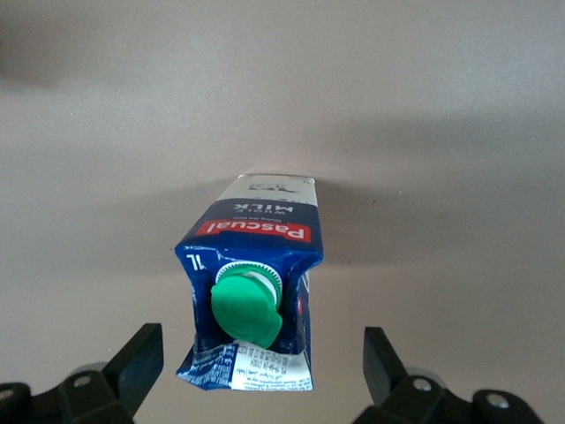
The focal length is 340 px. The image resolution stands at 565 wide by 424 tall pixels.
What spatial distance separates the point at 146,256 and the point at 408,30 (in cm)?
33.6

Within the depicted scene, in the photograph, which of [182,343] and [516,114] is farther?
[182,343]

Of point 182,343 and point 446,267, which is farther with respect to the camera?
point 182,343

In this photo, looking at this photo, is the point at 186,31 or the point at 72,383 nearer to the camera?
the point at 72,383

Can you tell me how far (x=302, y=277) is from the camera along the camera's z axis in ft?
0.545

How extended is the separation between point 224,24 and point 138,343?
0.277 meters

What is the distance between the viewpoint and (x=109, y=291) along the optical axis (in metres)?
0.380

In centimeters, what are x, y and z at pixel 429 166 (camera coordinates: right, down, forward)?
(13.9, -4.8, 32.9)

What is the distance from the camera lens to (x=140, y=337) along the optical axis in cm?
13.4

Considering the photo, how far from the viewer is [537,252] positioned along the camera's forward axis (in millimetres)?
350

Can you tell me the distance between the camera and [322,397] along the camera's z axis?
411mm

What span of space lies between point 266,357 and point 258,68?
252 mm

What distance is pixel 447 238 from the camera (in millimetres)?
349

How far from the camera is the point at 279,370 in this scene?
155mm

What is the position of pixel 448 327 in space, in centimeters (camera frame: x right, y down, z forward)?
(18.2, 12.4, 37.8)

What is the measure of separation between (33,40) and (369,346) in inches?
14.93

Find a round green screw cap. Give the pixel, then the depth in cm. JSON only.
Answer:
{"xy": [248, 305], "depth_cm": 14.6}

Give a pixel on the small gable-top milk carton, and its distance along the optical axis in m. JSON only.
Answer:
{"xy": [257, 283], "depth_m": 0.145}

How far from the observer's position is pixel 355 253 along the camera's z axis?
14.06 inches
